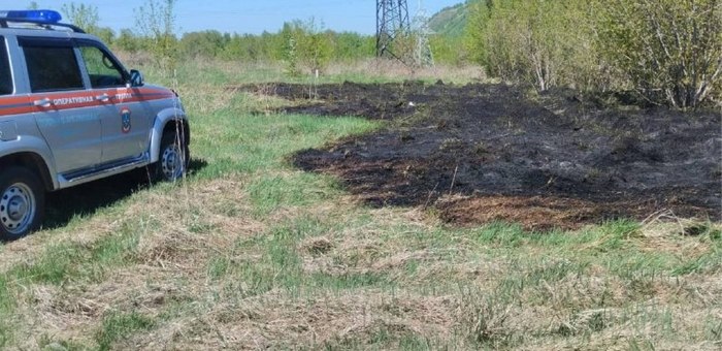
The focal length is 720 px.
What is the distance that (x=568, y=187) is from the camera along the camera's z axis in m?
8.16

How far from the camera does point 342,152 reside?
37.9 ft

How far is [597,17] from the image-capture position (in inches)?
635

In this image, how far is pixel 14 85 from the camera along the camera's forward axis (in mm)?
6648

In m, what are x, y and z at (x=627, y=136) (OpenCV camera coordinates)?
(4.23, -0.61, 11.36)

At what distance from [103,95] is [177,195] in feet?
4.49

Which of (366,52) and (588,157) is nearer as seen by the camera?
(588,157)

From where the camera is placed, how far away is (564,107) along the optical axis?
15883 millimetres

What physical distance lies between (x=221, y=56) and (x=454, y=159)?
196ft

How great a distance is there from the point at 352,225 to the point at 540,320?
2827 mm

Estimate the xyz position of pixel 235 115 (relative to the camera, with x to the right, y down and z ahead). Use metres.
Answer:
(-2.90, -1.40, 16.58)

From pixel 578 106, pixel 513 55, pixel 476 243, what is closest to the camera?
pixel 476 243

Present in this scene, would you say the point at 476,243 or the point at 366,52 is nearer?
the point at 476,243

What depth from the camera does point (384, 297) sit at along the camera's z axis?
4.55 meters

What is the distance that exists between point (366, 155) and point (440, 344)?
23.6ft

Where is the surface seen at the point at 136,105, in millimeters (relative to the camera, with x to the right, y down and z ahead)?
(-2689, -835, 8594)

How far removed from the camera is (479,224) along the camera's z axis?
680 cm

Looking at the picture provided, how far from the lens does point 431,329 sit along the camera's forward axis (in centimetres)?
420

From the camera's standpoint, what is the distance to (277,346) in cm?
405

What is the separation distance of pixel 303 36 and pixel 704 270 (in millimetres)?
33628

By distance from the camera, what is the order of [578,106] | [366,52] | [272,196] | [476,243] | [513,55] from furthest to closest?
[366,52] > [513,55] > [578,106] > [272,196] > [476,243]

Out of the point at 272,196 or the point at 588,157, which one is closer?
the point at 272,196

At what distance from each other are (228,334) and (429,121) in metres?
11.2
